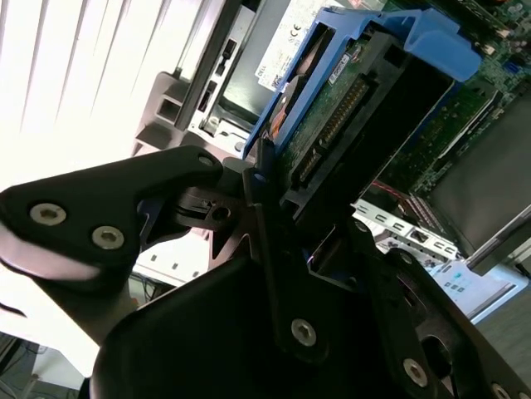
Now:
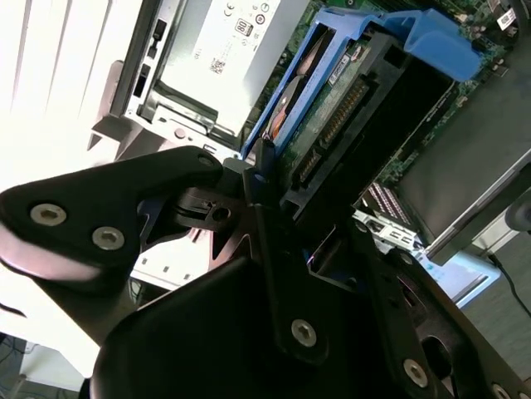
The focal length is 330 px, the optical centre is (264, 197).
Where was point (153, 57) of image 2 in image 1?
[220, 74]
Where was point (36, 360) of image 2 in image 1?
[49, 360]
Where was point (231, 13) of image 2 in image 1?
[297, 34]
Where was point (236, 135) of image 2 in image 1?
hidden
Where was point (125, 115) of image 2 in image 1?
[188, 128]
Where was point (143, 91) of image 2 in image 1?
[207, 106]
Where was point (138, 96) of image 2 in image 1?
[203, 110]
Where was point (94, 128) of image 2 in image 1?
[138, 137]
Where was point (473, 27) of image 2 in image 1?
[513, 41]
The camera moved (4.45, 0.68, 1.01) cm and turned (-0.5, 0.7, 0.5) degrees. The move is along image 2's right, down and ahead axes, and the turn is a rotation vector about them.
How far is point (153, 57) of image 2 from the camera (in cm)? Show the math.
Same point in image 1: (220, 74)
Lens distortion: small
Corrected for the turn = (220, 74) rotated by (0.5, -0.7, -0.5) degrees = (215, 71)
Disparity in x = 215 - 153 = 62 px
Pixels from centre = 215 - 264 = -49 px
Depth = (focal length * move right - pixels from centre * move ahead) / disparity = (330 * 4.45 - (-49) * 1.01) / 62 = (1468.5 - (-49.49)) / 62 = 1517.99 / 62 = 24.5 cm
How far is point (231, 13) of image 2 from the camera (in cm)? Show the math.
Same point in image 1: (297, 34)
Lens distortion: small
Corrected for the turn = (297, 34) rotated by (0.5, -0.7, -0.5) degrees = (292, 30)
Disparity in x = 292 - 231 = 61 px
Pixels from centre = 292 - 264 = 28 px
Depth = (focal length * move right - pixels from centre * move ahead) / disparity = (330 * 4.45 - 28 * 1.01) / 61 = (1468.5 - 28.28) / 61 = 1440.22 / 61 = 23.6 cm
